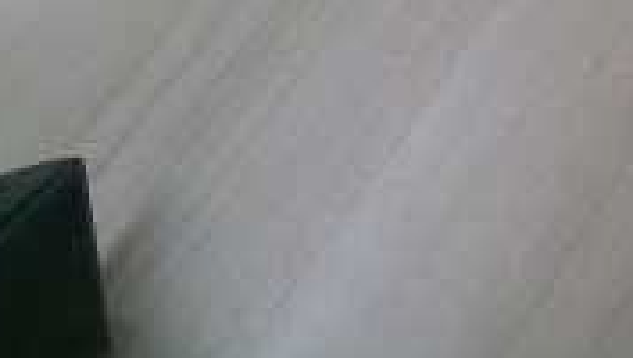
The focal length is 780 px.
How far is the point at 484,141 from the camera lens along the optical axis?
110 millimetres

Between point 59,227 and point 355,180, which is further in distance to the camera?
point 355,180

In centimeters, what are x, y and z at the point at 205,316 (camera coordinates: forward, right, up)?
(10.4, -1.4, -1.8)

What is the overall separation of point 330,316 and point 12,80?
0.197 feet

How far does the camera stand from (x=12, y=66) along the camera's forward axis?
121 millimetres

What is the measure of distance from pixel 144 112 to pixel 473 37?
5.1cm

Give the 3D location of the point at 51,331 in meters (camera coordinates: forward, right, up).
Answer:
(0.080, -0.026, -0.015)

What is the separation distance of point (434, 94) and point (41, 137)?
0.057 meters

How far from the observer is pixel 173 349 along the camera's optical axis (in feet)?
0.336

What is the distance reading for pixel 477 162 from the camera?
10.9 cm

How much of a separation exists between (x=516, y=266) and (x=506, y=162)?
0.015 meters

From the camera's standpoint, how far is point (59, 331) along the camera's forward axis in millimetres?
82

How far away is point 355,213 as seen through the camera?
108 millimetres

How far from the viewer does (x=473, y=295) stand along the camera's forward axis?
4.01 inches

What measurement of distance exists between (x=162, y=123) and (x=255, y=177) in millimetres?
16

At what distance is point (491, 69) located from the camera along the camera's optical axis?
11.5 cm

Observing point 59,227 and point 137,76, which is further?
point 137,76

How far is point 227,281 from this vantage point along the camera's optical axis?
10.5 cm

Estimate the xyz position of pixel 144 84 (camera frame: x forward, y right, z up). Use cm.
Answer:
(11.8, -2.5, 1.4)

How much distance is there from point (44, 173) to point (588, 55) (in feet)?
0.256

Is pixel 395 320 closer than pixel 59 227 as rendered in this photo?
No
